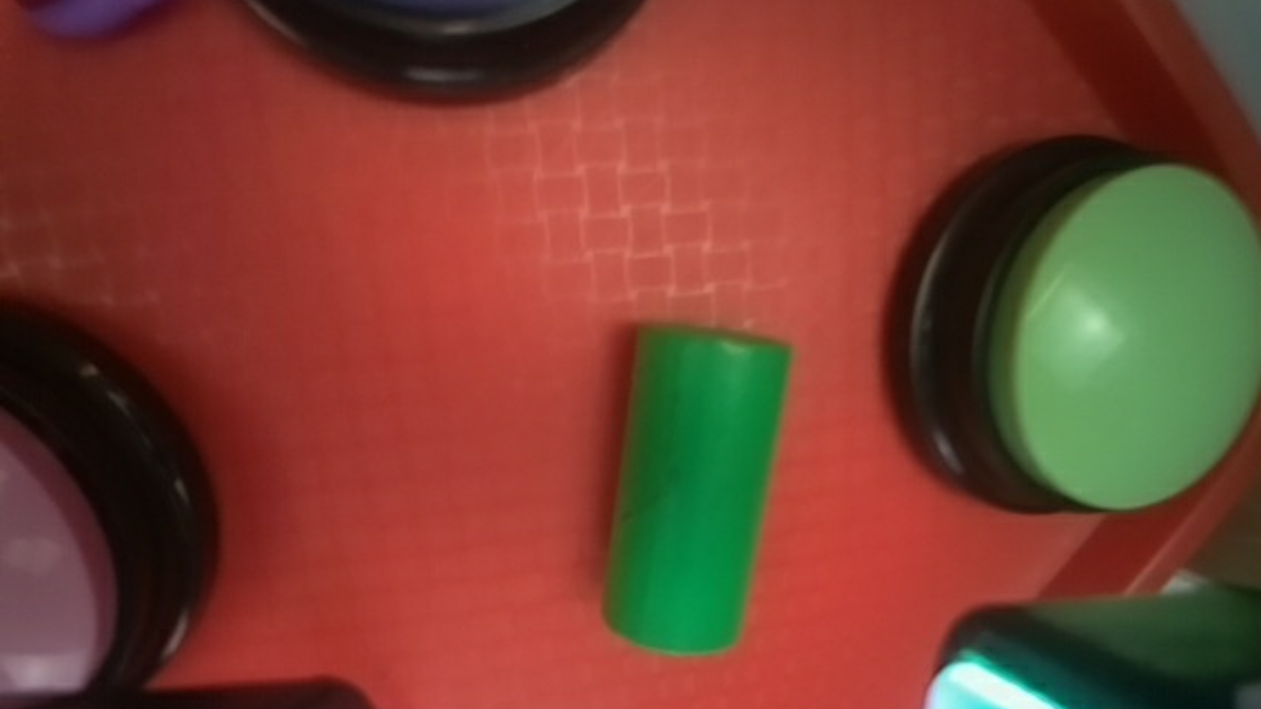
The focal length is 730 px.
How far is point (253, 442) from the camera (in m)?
0.136
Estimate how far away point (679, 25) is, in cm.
13.5
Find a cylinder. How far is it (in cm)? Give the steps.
Location: (694, 488)
Edges: (668, 655), (717, 329)
Size in the image = sqrt((717 - 668)^2 + (655 - 329)^2) = 330 px
Actual size ≈ 6.1 cm
Depth = focal length * actual size / size in the image = 730 * 6.1 / 330 = 13.5 cm
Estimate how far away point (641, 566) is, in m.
0.137
